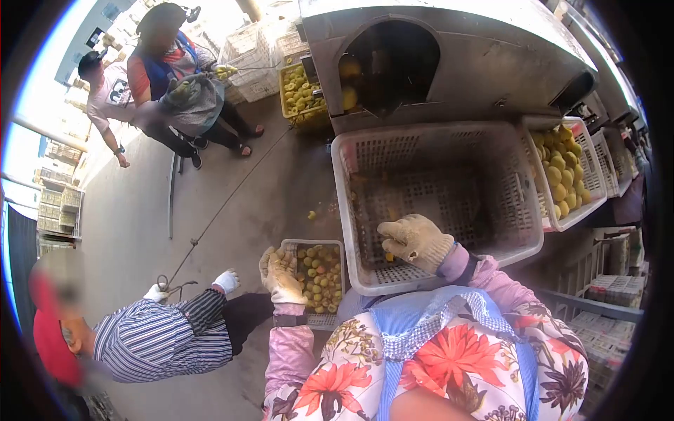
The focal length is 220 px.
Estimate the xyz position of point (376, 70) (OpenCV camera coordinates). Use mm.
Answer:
(103, -308, 389)

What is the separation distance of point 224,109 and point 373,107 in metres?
1.510

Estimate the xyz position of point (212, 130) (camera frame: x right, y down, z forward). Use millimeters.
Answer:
(-1043, -726, 1621)

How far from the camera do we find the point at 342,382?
0.590 ft

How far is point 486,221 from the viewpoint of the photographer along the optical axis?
24.42 inches

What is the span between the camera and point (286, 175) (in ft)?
5.215

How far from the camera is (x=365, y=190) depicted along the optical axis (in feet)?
2.349

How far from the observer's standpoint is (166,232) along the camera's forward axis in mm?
1679

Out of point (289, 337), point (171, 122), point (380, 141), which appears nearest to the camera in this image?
point (289, 337)

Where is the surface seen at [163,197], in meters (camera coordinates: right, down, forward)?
(-1.688, -0.152, 1.721)

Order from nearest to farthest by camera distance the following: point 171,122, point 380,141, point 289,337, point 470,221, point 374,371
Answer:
point 374,371 → point 289,337 → point 380,141 → point 470,221 → point 171,122

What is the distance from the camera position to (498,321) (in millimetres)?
166

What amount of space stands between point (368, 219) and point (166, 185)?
2136 millimetres

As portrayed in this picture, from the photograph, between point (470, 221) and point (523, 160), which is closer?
point (523, 160)

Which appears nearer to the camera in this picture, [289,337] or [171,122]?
[289,337]

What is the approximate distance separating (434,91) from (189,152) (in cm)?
207.1

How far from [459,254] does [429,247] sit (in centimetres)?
5.8

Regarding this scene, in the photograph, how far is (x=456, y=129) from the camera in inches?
17.81

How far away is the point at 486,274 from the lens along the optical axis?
283 millimetres

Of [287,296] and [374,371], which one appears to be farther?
[287,296]

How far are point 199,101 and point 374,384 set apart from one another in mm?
1474

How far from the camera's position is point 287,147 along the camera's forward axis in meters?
1.591

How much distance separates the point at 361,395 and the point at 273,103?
2079 millimetres
